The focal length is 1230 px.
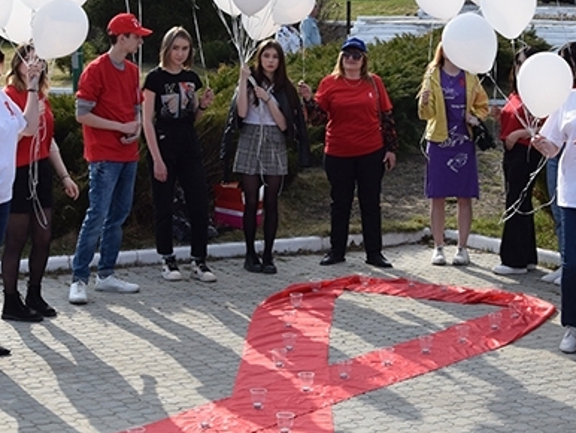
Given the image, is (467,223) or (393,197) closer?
(467,223)

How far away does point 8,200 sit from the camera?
6.55 m

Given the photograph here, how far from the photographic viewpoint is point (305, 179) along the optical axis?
38.7 feet

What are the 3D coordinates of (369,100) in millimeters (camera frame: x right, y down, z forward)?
(584, -830, 8779)

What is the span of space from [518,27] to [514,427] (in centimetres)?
316

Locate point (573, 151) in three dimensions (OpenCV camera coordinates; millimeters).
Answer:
(1584, -361, 6826)

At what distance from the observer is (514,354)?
23.1 feet

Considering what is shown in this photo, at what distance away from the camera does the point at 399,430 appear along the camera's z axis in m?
5.78

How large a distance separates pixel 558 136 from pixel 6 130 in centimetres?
307

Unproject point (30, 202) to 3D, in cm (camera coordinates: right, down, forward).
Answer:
(-154, -8, 729)

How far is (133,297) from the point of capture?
820cm

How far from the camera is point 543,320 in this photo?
7672 millimetres

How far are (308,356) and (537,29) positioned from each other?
20508mm

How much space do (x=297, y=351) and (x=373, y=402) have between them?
0.89 metres

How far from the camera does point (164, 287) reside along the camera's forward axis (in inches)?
335

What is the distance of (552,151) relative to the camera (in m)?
6.98

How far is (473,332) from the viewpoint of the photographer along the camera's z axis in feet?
24.3

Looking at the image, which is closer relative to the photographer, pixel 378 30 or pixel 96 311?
pixel 96 311

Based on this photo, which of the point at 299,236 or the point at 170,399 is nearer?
the point at 170,399

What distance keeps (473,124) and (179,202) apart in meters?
2.28

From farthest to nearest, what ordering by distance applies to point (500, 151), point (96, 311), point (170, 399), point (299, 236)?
1. point (500, 151)
2. point (299, 236)
3. point (96, 311)
4. point (170, 399)

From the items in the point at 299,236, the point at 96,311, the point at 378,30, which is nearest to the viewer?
the point at 96,311

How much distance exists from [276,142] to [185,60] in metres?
1.01
